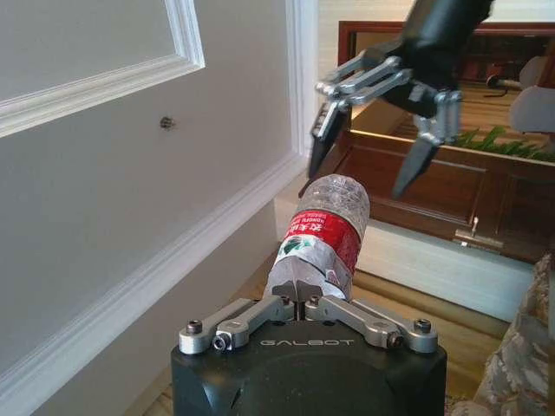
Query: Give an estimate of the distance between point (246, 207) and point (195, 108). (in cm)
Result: 81 centimeters
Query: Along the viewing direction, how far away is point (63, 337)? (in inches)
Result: 65 inches
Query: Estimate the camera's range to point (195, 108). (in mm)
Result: 1981 millimeters
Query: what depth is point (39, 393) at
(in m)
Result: 1.46 meters
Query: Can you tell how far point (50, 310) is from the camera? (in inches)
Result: 63 inches
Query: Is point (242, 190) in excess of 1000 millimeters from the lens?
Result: yes
